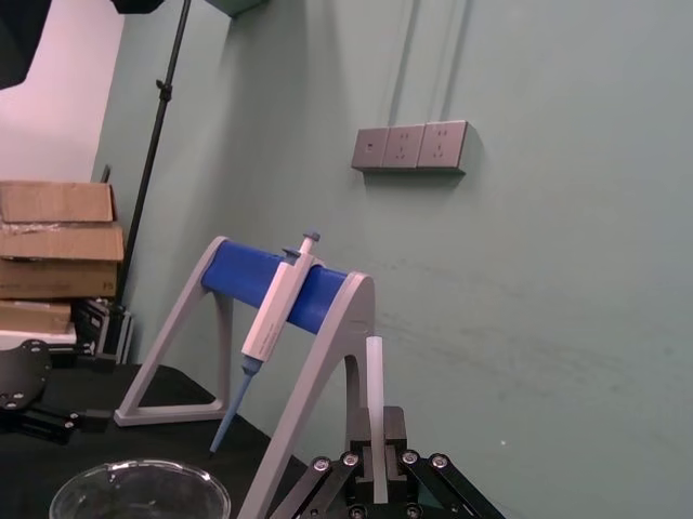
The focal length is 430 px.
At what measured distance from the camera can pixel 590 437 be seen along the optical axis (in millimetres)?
585

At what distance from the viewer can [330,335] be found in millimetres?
400

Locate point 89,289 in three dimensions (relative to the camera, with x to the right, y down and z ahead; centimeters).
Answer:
(-105.2, 9.2, 170.3)

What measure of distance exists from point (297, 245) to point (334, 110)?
13.58 inches

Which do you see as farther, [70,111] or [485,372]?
[70,111]

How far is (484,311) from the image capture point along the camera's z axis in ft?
2.343

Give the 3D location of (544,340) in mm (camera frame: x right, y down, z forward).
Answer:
(294, 112, 646)

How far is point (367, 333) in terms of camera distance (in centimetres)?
43.4

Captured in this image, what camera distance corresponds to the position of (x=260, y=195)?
1207 mm

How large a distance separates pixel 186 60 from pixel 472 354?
63.45 inches

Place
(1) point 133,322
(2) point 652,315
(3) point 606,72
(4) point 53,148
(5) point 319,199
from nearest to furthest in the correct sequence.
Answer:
1. (2) point 652,315
2. (3) point 606,72
3. (5) point 319,199
4. (1) point 133,322
5. (4) point 53,148

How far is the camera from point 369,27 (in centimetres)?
99.7

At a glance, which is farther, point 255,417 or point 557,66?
point 255,417

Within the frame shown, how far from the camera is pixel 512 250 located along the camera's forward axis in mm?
698

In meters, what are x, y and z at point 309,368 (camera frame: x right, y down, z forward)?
(-0.039, 0.095, 0.399)

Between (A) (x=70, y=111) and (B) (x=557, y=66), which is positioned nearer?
(B) (x=557, y=66)

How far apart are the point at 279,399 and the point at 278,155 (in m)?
0.648

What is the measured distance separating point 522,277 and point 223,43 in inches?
53.09

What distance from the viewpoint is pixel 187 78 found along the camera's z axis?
1.648 metres

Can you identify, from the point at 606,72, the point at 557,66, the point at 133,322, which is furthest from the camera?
the point at 133,322

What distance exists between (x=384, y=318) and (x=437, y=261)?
159mm

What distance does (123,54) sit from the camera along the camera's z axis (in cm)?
226.6

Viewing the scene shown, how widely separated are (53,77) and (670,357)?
2761mm
